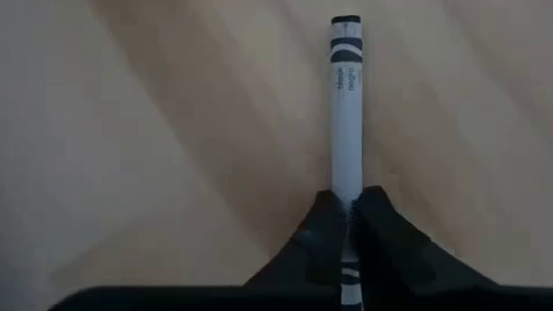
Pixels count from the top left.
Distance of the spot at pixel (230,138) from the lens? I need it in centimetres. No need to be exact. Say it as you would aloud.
Ten centimetres.
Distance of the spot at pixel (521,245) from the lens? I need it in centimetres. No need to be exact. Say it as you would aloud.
Nine centimetres.
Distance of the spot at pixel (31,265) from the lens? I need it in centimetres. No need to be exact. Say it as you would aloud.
Twelve centimetres.
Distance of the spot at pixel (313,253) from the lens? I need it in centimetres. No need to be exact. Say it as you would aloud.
Seven centimetres.
